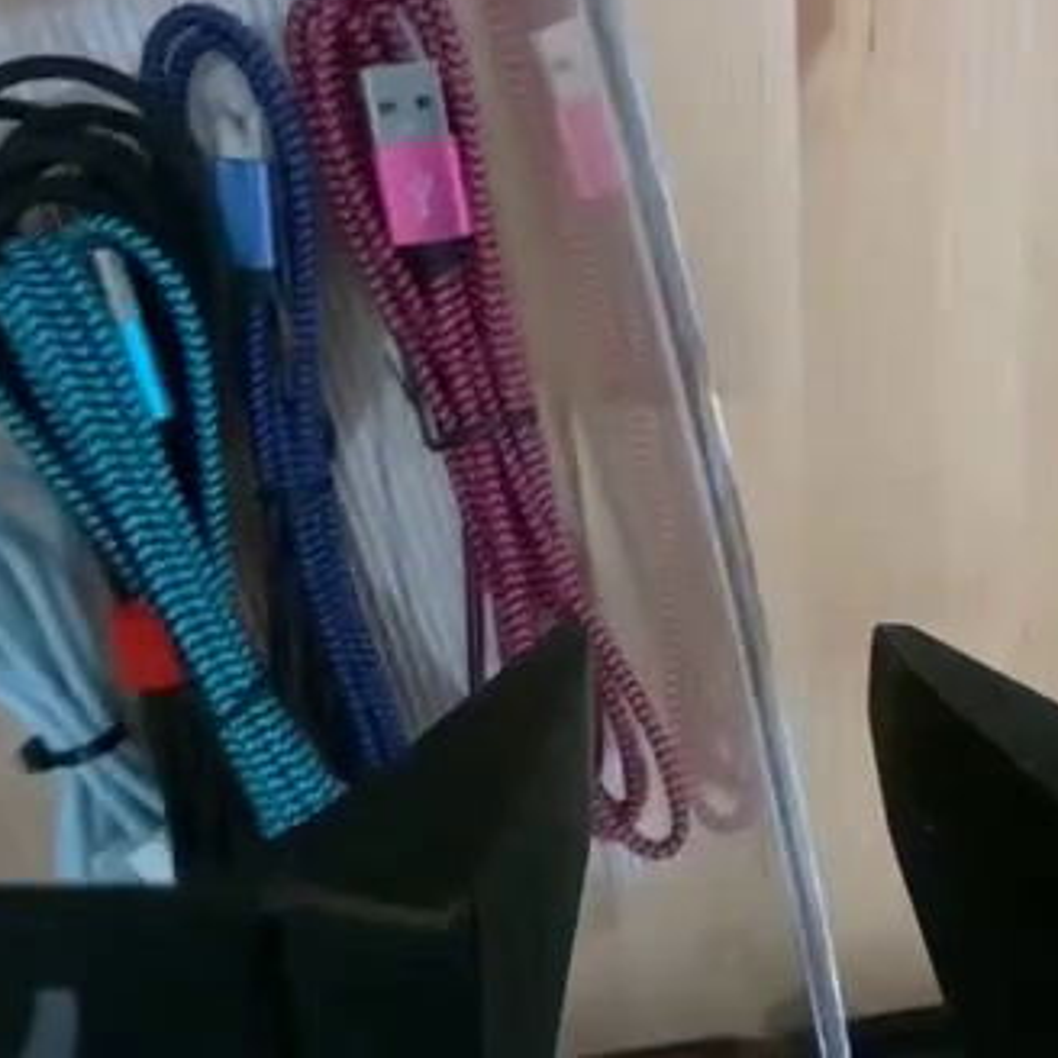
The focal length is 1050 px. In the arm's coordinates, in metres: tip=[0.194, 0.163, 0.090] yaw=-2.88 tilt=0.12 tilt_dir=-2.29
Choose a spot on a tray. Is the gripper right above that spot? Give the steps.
Tray: at (662, 479)
Where the gripper would land: (646, 427)
Gap right in the image ≈ 0.003 m
Gap up in the image ≈ -0.011 m
Image right, in the arm's axes = (cos(yaw), sin(yaw)) = (cos(-2.88), sin(-2.88)) = (-0.966, -0.259)
Image up, in the arm's axes = (-sin(yaw), cos(yaw)) = (0.259, -0.966)
Move = gap right * image right + gap up * image up = 0.003 * (-0.966, -0.259) + (-0.011) * (0.259, -0.966) = (-0.006, 0.010) m
Goal = tip + move = (0.194, 0.163) + (-0.006, 0.010) = (0.188, 0.173) m
Length of the move = sqrt((-0.006)^2 + 0.010^2) = 0.012 m
Lined up (within 0.02 m)? 0.012 < 0.02, so yes
